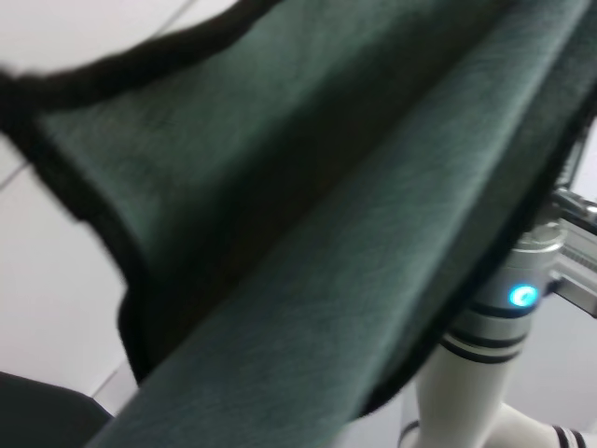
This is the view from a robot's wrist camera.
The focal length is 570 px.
What distance is pixel x=114, y=353 from the camera at, in mm? Leave out the unit.
=> 800
distance camera pixel x=58, y=35
(in mm) Leave out the unit.
=> 444
Quick check: how far is pixel x=58, y=35 from pixel x=590, y=387, in mm? Leave out the unit.
=> 955
